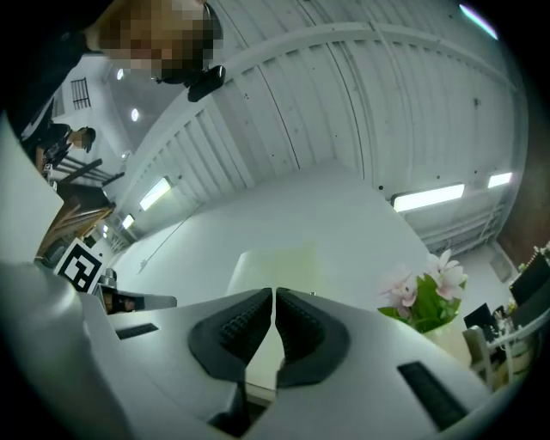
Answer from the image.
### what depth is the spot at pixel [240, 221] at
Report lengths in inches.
From the lens, the spot at pixel [240, 221] is about 34.5 in away.

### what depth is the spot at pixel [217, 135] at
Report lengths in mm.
In camera coordinates, the spot at pixel [217, 135] has a depth of 1345 mm.

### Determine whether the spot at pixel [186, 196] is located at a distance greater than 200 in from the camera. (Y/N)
N

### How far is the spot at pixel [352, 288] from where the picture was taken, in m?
The spot at pixel [352, 288] is at a depth of 0.286 m.

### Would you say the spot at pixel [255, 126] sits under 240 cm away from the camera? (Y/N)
Y

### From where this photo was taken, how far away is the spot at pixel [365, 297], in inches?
The spot at pixel [365, 297] has a depth from the camera of 9.8 in.

